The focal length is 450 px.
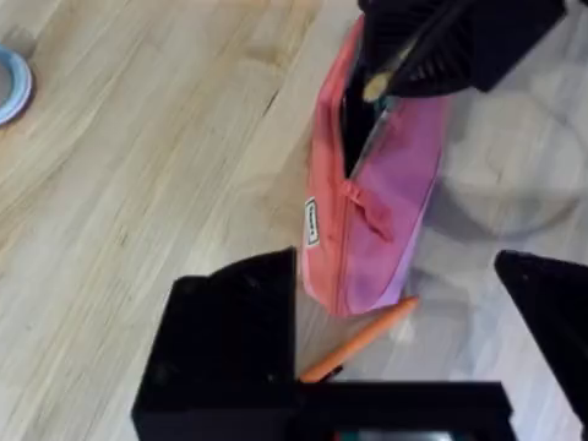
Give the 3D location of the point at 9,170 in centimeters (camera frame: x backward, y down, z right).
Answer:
(-39.2, -4.3, -24.9)

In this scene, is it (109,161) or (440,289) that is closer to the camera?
(440,289)

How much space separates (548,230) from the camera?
374 millimetres

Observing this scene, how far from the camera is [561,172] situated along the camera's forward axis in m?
0.386

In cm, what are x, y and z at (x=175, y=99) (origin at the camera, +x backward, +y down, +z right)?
(-40.6, -10.9, -10.7)

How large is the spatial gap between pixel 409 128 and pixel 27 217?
0.322 metres

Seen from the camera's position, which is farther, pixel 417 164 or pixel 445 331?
pixel 445 331

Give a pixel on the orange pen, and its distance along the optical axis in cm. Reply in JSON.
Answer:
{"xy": [355, 341], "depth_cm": 35.0}

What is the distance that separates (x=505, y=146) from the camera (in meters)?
0.393

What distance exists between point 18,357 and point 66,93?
0.758 ft

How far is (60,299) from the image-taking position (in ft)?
1.198

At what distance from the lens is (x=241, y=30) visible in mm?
423

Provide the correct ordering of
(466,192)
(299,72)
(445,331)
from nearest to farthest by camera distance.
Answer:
(445,331) < (466,192) < (299,72)

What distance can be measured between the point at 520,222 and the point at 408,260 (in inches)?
4.20

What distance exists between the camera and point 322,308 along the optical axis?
361 mm

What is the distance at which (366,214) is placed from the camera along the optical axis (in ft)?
0.980

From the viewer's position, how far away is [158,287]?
0.366 meters

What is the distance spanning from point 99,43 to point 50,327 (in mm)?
260
